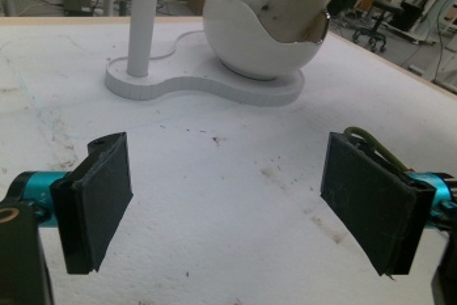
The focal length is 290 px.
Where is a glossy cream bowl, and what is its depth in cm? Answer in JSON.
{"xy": [263, 59], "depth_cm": 28.6}
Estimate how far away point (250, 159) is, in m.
0.241
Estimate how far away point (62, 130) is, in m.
0.214
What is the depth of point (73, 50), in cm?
30.6
